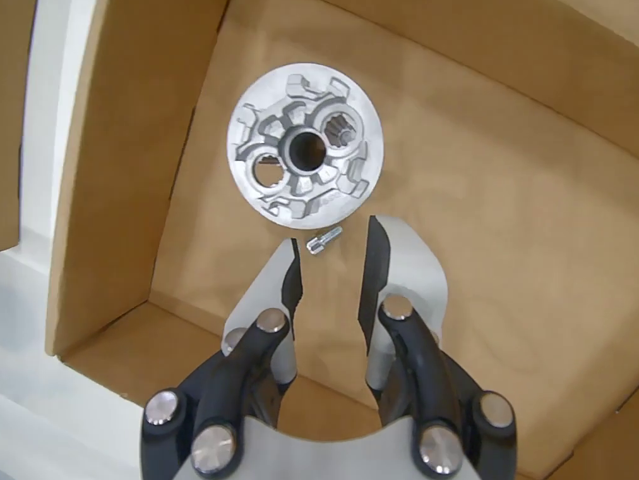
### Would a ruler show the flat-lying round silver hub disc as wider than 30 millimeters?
Yes.

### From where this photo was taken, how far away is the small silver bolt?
170 millimeters.

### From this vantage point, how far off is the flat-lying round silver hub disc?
109 millimeters.

